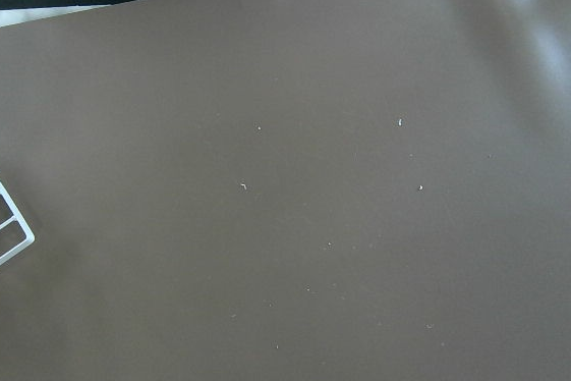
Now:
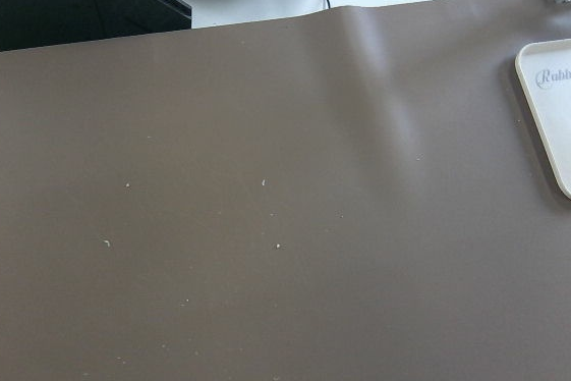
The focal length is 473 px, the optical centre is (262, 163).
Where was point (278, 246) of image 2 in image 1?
[421, 188]
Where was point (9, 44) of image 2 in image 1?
out of view
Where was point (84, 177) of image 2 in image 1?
[215, 122]
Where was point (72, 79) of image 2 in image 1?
[196, 25]
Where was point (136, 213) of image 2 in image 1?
[270, 157]
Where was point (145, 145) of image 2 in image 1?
[272, 87]
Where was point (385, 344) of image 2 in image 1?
[548, 292]
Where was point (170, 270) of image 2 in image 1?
[309, 214]
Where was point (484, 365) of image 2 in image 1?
out of view
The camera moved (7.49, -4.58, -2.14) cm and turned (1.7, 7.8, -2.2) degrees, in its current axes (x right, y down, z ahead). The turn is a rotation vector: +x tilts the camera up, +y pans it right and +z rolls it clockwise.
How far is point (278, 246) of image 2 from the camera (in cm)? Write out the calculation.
Match in image 1: (421, 188)
Lens distortion: small
Corrected for the turn = (421, 188) rotated by (-1.7, -7.8, 2.2) degrees = (351, 206)
Shift in x = 351 - 278 = 73 px
Pixels from centre = 351 - 262 = 89 px
Depth = (focal length × move right - pixels from centre × move ahead) / shift = (473 × 7.49 - 89 × (-2.14)) / 73 = (3542.77 - (-190.46)) / 73 = 3733.23 / 73 = 51.1 cm
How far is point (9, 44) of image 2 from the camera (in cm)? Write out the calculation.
Match in image 1: out of view, so can't triangulate
Depth by eye ≈ 58.8 cm
